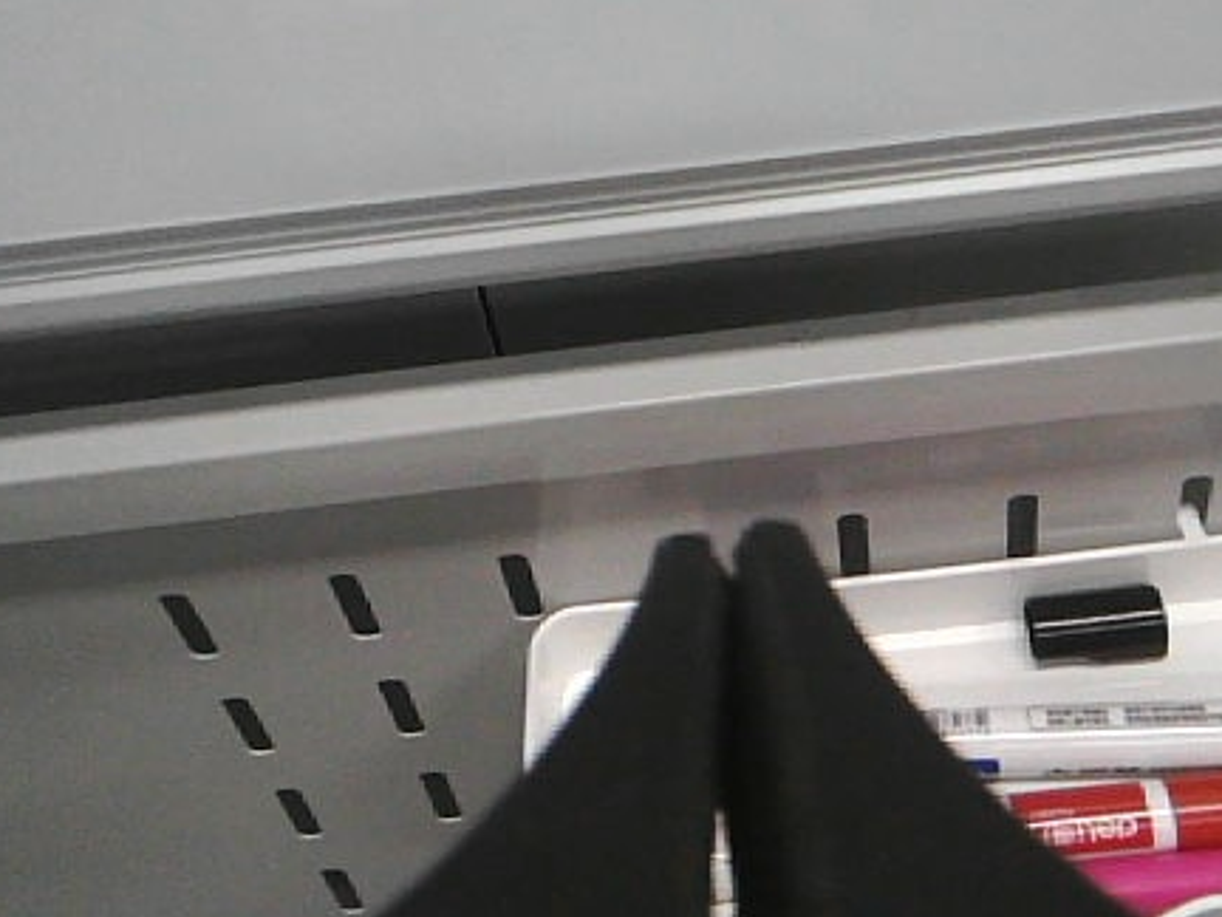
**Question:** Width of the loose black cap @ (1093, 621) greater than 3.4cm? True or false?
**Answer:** false

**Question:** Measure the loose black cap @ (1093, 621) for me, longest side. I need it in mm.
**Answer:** Around 36mm, longest side.

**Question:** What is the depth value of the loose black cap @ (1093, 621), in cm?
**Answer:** 36.7cm, roughly.

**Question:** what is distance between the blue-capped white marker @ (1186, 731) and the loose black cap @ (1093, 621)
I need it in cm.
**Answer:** About 3.4cm.

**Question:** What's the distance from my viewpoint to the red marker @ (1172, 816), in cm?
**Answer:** It's roughly 33.1cm from the lens.

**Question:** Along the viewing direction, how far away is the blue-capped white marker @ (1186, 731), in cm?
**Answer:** Roughly 34.9cm.

